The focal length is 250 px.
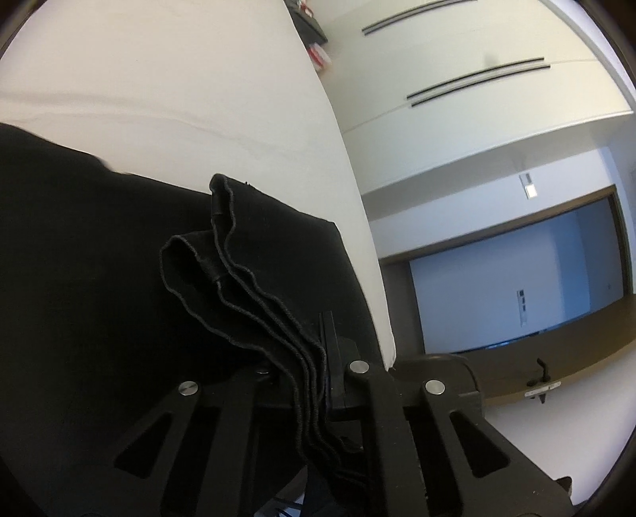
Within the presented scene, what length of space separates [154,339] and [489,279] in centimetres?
230.8

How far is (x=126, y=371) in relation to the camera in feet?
0.34

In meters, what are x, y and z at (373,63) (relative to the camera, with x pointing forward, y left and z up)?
(1.275, -0.424, 1.378)

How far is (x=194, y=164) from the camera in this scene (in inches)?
8.19

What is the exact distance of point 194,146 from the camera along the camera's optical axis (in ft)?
0.69

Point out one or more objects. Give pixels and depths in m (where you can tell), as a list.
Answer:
- pants (238, 278)
- white bed (179, 71): 0.201 m

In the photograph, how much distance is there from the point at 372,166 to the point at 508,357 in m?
1.78

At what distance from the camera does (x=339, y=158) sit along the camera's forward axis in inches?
19.68

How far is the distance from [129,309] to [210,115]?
23.1cm

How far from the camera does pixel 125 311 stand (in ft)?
0.37

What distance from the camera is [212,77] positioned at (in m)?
0.25

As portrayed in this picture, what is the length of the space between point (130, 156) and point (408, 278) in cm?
230.1

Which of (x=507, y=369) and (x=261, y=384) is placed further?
(x=507, y=369)

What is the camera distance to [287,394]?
3.06 inches

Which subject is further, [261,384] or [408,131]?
[408,131]

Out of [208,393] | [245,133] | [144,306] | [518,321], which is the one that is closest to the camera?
[208,393]

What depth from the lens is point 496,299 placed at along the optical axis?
1.71m

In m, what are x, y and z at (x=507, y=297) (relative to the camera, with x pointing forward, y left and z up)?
(1.648, -1.703, -0.326)
